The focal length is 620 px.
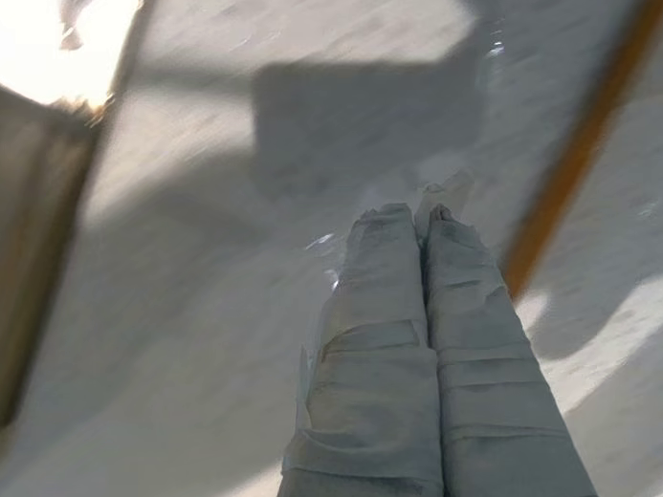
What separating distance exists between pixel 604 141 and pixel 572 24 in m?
0.03

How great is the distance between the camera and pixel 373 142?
14.5cm

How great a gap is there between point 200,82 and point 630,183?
107 mm

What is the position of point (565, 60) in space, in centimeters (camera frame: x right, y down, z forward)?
(5.2, -4.2, 13.7)

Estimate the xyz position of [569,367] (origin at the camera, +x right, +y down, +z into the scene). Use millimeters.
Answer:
(71, 36, 181)

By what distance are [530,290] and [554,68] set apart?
59 mm

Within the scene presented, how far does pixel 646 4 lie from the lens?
0.428ft

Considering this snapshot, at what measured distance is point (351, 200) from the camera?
155 mm

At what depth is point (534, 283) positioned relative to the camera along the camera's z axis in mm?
166

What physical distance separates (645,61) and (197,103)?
101 millimetres

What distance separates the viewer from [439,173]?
15.2 cm

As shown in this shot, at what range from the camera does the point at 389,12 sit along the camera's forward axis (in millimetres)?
128

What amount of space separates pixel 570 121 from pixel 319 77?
0.198 ft

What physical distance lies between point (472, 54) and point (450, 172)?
0.03m

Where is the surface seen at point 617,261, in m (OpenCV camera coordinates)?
(0.077, 0.003, 0.163)

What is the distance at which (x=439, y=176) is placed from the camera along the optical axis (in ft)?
0.50

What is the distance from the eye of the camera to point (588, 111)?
14.4 cm

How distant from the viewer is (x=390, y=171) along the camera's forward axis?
150 mm
